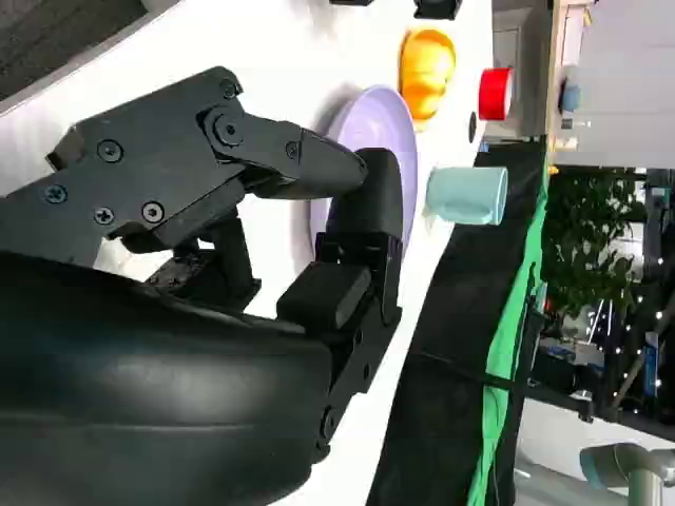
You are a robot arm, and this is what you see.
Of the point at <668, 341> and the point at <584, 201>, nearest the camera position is the point at <584, 201>.
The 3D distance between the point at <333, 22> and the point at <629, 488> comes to 140.1 centimetres.
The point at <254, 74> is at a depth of 23.7 centimetres.
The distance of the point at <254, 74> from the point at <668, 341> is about 636.5 centimetres.
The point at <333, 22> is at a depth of 30.1 centimetres.
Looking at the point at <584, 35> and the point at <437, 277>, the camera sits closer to the point at <437, 277>.
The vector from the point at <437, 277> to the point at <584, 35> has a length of 163.8 centimetres.
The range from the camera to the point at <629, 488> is 112.0 centimetres.
